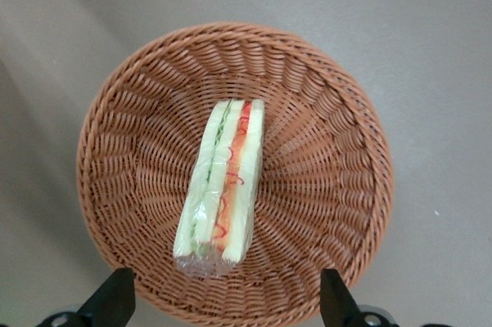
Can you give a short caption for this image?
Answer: A robot gripper hovers over a round basket with a packaged sandwich inside.
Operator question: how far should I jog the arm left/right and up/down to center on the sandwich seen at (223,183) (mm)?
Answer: 10 left; 29 up
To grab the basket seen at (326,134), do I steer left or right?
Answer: right
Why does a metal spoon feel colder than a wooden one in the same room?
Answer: Metal conducts heat away from your hand faster than wood does.
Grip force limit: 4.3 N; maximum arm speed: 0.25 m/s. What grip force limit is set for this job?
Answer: 4.3 N
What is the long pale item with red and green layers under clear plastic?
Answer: It is a sandwich in a clear wrapper.
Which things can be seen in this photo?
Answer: A basket, a wrapped sandwich, gripper fingers
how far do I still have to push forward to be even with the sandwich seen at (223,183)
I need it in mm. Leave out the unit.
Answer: 87
